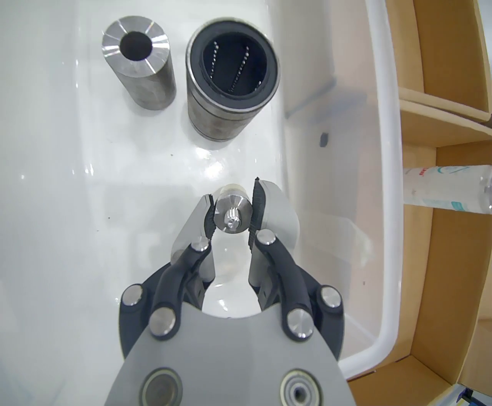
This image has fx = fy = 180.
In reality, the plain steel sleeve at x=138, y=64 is 3.7 cm wide.
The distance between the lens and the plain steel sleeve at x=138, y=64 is 10.3 cm.
